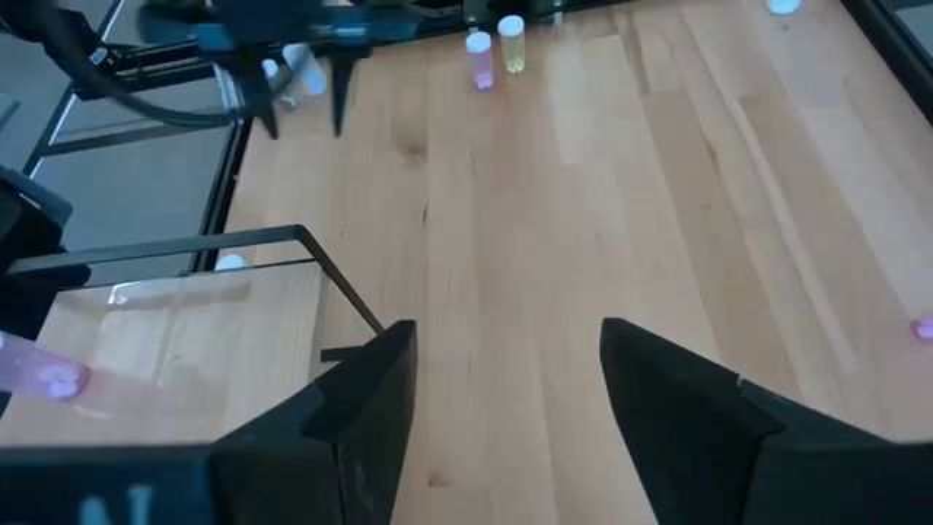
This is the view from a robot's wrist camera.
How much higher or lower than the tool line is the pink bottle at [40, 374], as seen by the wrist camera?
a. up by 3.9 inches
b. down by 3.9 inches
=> b
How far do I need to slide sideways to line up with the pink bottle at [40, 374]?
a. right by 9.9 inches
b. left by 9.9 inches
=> b
